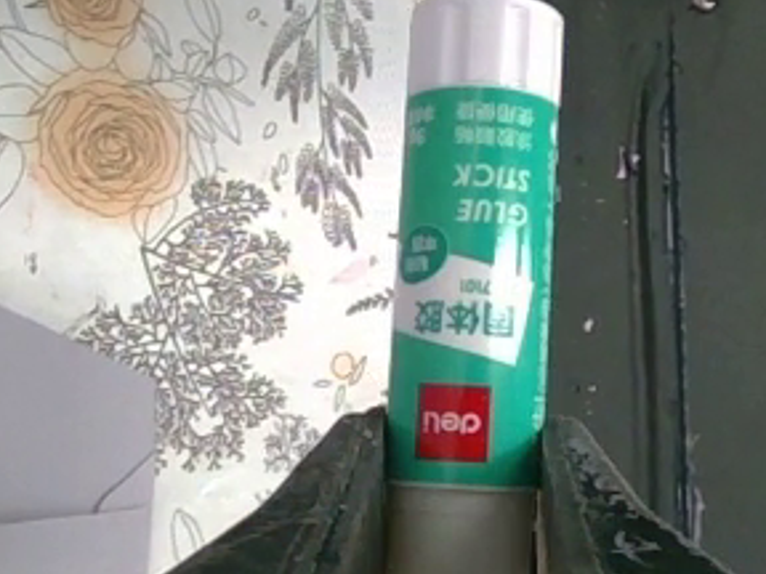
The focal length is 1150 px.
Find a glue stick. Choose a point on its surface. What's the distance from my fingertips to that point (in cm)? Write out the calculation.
Where the fingertips would meet: at (462, 443), depth ≈ 14.9 cm
Glue stick: at (477, 259), depth ≈ 13.5 cm
Ahead = object depth - fingertip depth = 13.5 - 14.9 = -1.4 cm
Right of the fingertips ≈ 0.2 cm
Down from the fingertips ≈ -2.3 cm
Distance = √(ahead² + right² + down²) = √((-1.4)² + 0.2² + (-2.3)²) = 2.7 cm
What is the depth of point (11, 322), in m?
0.288
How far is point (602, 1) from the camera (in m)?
0.406
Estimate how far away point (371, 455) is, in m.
0.127
